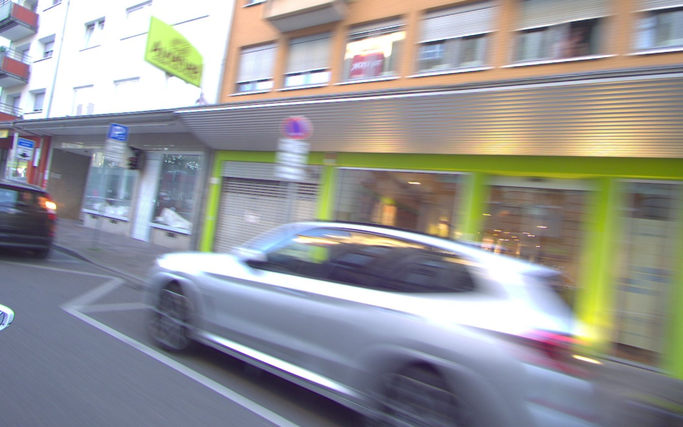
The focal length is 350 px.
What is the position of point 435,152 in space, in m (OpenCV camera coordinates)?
(1.94, -1.42, 7.31)

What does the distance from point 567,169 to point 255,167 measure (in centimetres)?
769

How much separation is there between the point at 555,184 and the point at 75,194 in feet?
70.2

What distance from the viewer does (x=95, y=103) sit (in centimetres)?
1553

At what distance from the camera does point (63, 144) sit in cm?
1675

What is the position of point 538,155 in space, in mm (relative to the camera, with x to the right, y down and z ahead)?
(3577, -1186, 6438)

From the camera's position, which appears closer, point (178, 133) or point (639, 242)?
point (639, 242)

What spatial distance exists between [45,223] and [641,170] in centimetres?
1127

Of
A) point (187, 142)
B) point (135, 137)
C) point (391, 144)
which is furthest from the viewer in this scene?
point (135, 137)

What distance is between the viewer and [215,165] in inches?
435

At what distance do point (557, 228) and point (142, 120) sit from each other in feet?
43.6

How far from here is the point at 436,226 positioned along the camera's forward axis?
52.4ft

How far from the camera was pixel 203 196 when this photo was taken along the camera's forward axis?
36.2 feet

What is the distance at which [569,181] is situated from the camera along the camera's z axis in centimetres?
648

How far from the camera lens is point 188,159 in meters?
12.9

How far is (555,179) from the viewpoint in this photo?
658 centimetres

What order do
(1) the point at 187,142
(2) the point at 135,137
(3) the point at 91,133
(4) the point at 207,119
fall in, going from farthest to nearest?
1. (3) the point at 91,133
2. (2) the point at 135,137
3. (1) the point at 187,142
4. (4) the point at 207,119

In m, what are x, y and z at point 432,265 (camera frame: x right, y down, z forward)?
(0.70, 0.32, 2.74)

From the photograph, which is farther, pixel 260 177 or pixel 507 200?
pixel 507 200

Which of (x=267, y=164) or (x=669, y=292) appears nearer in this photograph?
(x=669, y=292)

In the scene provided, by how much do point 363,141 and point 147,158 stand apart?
941 cm

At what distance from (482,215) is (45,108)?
21.6 m

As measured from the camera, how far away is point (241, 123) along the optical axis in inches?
353
